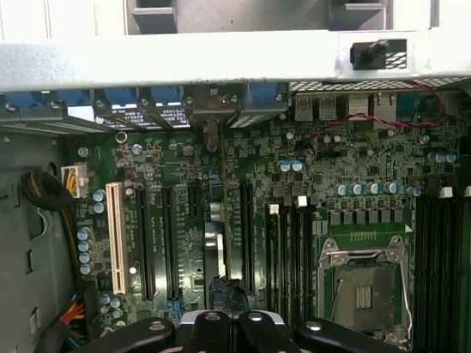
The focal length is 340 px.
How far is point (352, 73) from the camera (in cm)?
11.7
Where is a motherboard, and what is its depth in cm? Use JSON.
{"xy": [308, 206], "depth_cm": 25.6}
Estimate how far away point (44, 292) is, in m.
0.23
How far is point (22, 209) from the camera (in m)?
0.21
